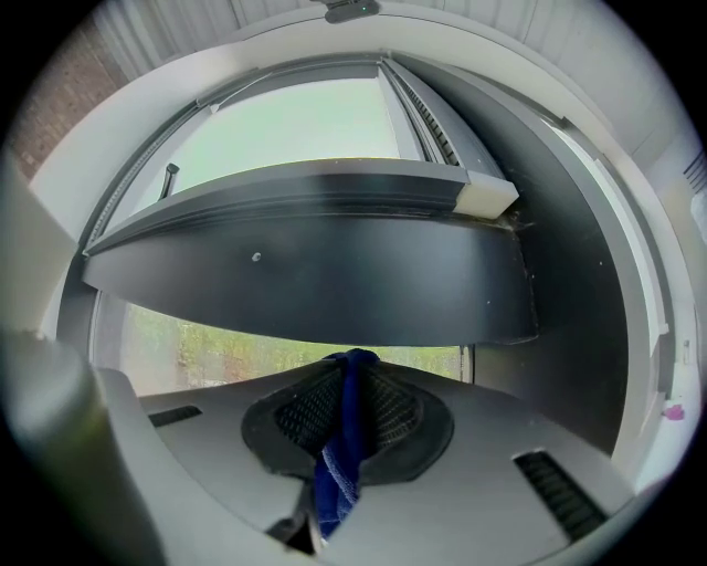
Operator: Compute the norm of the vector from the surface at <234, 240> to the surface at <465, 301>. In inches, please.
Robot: Around 5.0 inches
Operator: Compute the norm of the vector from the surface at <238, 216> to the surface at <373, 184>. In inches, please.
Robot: Around 3.3 inches
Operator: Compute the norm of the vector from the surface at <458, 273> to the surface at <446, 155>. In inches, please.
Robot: Around 3.3 inches
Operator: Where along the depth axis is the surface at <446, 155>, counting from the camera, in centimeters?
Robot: Around 8.7 centimeters
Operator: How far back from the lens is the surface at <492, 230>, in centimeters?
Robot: Around 7.8 centimeters
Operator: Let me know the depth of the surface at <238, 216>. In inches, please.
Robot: Around 3.5 inches
